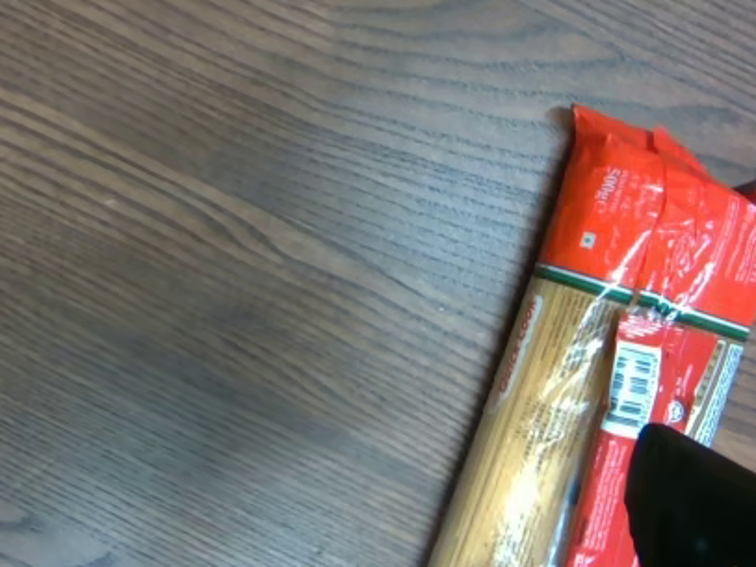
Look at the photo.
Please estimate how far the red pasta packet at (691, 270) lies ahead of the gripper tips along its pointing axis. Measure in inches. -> ~4.7 inches
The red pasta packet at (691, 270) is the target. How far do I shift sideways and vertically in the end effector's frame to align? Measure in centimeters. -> right 14.1 centimeters, down 3.0 centimeters
